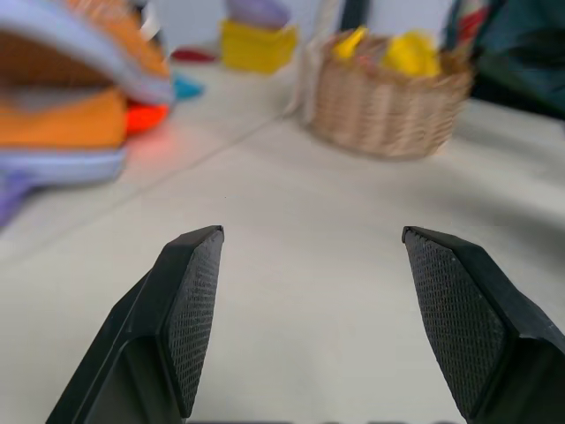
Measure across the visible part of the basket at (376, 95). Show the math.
Actual size ≈ 17.0 cm
Endpoints: (316, 83), (458, 113)
Size in pixels = √((458 - 316)² + (113 - 83)²) = 145 px
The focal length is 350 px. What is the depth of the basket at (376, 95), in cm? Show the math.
Depth = focal length × actual size / size in pixels = 350 × 17.0 / 145 = 41.0 cm
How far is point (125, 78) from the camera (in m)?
0.321
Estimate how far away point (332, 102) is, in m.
0.406
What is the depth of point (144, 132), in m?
0.415
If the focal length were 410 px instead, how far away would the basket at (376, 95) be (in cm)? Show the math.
Depth = focal length × actual size / size in pixels = 410 × 17.0 / 145 = 48.1 cm
